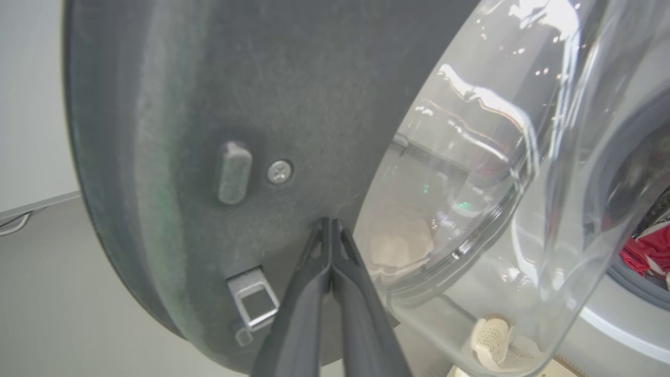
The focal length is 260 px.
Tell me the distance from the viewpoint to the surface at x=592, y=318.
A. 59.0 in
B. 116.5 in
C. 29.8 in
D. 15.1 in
D
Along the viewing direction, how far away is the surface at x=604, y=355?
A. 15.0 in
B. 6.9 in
A
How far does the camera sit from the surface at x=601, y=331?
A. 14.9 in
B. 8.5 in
A
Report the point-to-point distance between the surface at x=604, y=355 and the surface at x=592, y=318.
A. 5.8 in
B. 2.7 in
B
